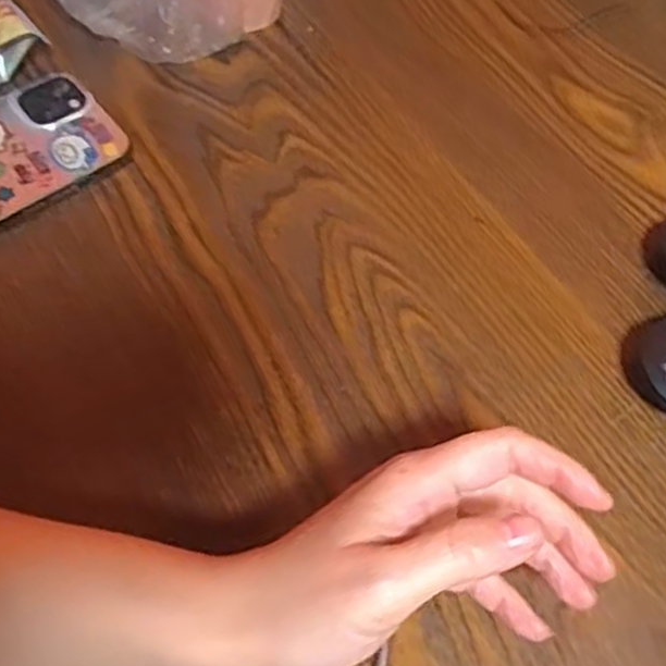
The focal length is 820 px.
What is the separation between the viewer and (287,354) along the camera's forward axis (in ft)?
1.263

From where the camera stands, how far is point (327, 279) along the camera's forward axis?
1.332 feet

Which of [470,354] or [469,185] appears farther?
[469,185]

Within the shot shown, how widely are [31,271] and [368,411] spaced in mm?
178

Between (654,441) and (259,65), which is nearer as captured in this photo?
(654,441)

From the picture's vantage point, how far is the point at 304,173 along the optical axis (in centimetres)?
43.9

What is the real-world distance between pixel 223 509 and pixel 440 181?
0.682 ft

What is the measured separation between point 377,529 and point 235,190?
0.756ft

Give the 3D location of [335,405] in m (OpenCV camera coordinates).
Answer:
(0.002, 0.032, 0.376)

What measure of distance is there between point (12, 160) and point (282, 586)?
0.909ft

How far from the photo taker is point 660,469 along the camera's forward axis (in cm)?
36.3

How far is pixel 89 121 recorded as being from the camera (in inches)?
17.31

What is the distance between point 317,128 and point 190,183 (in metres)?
0.077

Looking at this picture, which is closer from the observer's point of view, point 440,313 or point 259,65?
point 440,313

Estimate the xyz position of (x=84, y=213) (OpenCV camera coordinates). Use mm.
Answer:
(-126, -62, 425)

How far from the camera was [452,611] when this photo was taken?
33.5 centimetres

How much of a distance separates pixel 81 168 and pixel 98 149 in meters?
0.014

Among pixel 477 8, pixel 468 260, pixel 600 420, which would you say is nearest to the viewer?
pixel 600 420

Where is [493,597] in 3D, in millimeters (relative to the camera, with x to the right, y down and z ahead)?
(59, 96, 307)

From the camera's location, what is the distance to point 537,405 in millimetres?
378

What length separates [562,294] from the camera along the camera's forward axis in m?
0.408

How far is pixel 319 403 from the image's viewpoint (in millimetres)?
375

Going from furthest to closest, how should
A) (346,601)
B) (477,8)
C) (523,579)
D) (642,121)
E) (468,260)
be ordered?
(477,8), (642,121), (468,260), (523,579), (346,601)
